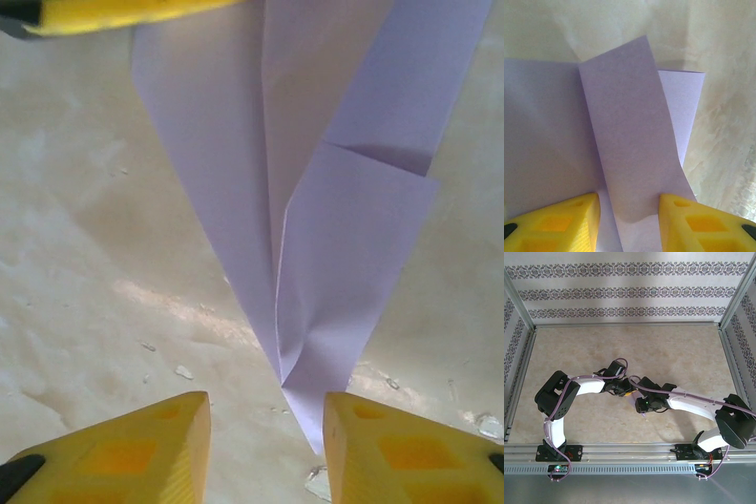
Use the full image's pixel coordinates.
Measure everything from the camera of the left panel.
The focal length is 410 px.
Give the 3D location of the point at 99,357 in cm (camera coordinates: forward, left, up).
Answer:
(15.6, 5.7, -4.0)

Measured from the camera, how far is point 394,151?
11.6cm

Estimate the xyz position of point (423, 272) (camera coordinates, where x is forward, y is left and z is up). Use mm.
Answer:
(120, -51, -6)

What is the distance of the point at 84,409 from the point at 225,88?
0.428ft

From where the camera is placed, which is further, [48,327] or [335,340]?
[48,327]

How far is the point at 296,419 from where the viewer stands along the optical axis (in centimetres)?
13.8

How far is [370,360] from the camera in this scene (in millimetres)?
129

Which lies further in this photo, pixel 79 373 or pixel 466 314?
pixel 79 373

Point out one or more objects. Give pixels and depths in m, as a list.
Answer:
- paper (327, 231): 0.125 m

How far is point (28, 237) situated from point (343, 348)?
12.0 cm

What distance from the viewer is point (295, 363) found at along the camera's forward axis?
13.5 cm

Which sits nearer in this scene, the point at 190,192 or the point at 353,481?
the point at 353,481

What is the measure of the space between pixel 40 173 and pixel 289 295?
98 millimetres

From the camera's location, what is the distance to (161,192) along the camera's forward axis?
137mm

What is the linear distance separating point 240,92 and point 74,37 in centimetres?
6.0

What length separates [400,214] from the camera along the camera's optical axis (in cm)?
11.9

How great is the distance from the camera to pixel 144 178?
138mm

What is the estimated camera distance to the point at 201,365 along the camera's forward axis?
0.475ft
